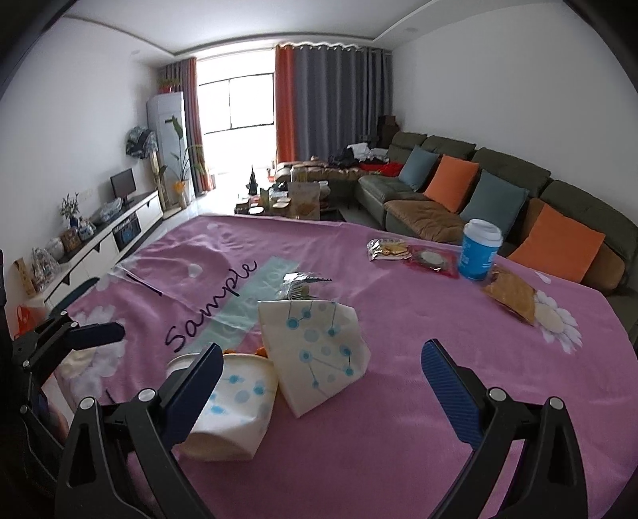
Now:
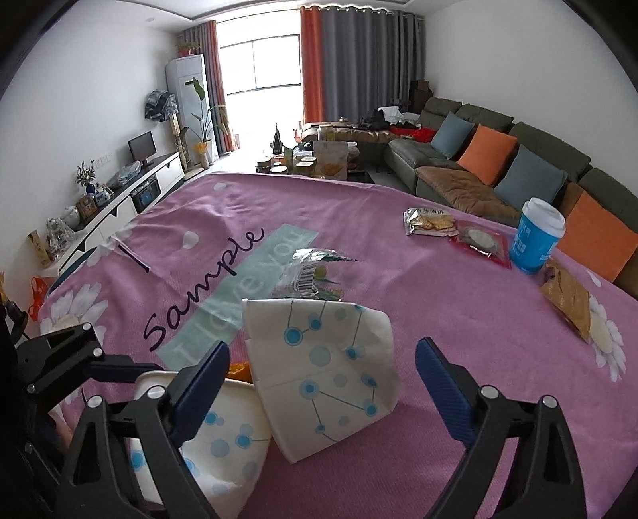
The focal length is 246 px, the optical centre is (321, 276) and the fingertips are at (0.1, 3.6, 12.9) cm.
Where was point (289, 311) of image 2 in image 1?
[289, 307]
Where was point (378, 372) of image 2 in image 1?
[350, 342]
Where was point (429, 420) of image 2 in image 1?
[394, 381]
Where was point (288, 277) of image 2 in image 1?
[282, 292]
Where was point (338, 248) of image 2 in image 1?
[317, 271]
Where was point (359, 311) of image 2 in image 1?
[334, 305]
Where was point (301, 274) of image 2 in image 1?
[292, 289]
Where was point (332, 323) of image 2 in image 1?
[318, 313]
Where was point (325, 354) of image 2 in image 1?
[314, 334]
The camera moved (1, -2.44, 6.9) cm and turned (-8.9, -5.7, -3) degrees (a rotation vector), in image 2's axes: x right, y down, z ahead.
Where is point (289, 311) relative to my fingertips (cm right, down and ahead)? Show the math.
Same point in image 1: (289, 307)
Lens distortion: small
With the camera's turn undone = (289, 307) rotated by (8.9, 5.7, 3) degrees = (313, 267)
Shift in y = 267 − 311 = -44 px
Pixels from centre = 267 − 276 = -9 px
Depth = (focal length × move down − pixels from centre × move ahead) ÷ shift = (246 × (-2.44) − (-9) × 6.9) ÷ (-44) = (-600.24 − (-62.1)) ÷ (-44) = -538.14 ÷ (-44) = 12.2 cm
Right of the camera = (x − centre x) × depth ÷ focal length = (289 − 321) × 12.2 ÷ 246 = -1.6 cm
Down from the camera = (y − centre y) × depth ÷ focal length = (311 − 276) × 12.2 ÷ 246 = 1.7 cm
From the fingertips = (right, down, depth) − fingertips = (-1.6, 1.7, 12.2) − (0.1, 3.6, 12.9) = (-1.7, -1.9, -0.7) cm
Between the fingers? no
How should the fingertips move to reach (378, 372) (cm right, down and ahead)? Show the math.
Same point in image 1: (350, 342)
Lens distortion: small
With the camera's turn undone = (350, 342) rotated by (8.9, 5.7, 3) degrees = (372, 305)
Shift in y = 305 − 372 = -67 px
Pixels from centre = 305 − 276 = 29 px
Depth = (focal length × move down − pixels from centre × move ahead) ÷ shift = (246 × (-2.44) − 29 × 6.9) ÷ (-67) = (-600.24 − 200.1) ÷ (-67) = -800.34 ÷ (-67) = 11.9 cm
Right of the camera ≈ 3.0 cm
Down from the camera ≈ 5.0 cm
From the fingertips = (right, down, depth) − fingertips = (3.0, 5.0, 11.9) − (0.1, 3.6, 12.9) = (2.9, 1.4, -1.0) cm
Between the fingers? maybe
